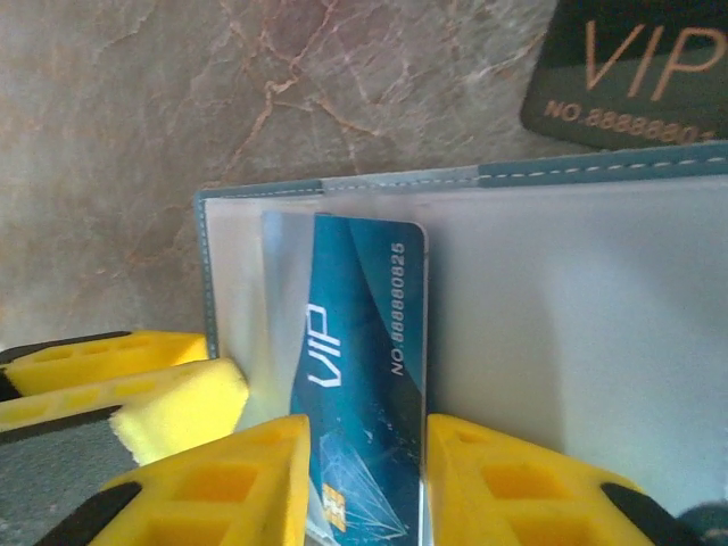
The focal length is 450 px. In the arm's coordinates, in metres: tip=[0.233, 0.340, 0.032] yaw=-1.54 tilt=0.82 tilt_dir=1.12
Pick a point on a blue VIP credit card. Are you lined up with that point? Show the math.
Blue VIP credit card: at (360, 374)
Spot straight below the gripper: (377, 432)
Gap right in the image ~ -0.004 m
Gap up in the image ~ 0.012 m
Image right, in the arm's axes = (cos(yaw), sin(yaw)) = (cos(-1.54), sin(-1.54)) = (0.031, -1.000)
Image up, in the arm's axes = (-sin(yaw), cos(yaw)) = (1.000, 0.031)
Move = gap right * image right + gap up * image up = -0.004 * (0.031, -1.000) + 0.012 * (1.000, 0.031) = (0.012, 0.004) m
Goal = tip + move = (0.233, 0.340) + (0.012, 0.004) = (0.245, 0.344) m
Distance to move = sqrt(0.012**2 + 0.004**2) = 0.013 m
Lined up (within 0.02 m)? 0.013 < 0.02, so yes
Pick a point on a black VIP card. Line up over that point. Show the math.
Black VIP card: at (630, 74)
Spot straight below the gripper: (377, 432)
Gap right in the image ~ 0.042 m
Gap up in the image ~ 0.068 m
Image right, in the arm's axes = (cos(yaw), sin(yaw)) = (cos(-1.54), sin(-1.54)) = (0.031, -1.000)
Image up, in the arm's axes = (-sin(yaw), cos(yaw)) = (1.000, 0.031)
Move = gap right * image right + gap up * image up = 0.042 * (0.031, -1.000) + 0.068 * (1.000, 0.031) = (0.069, -0.040) m
Goal = tip + move = (0.233, 0.340) + (0.069, -0.040) = (0.302, 0.300) m
Distance to move = sqrt(0.069**2 + (-0.040)**2) = 0.080 m
Lined up already (within 0.02 m)? 0.080 >= 0.02, so no
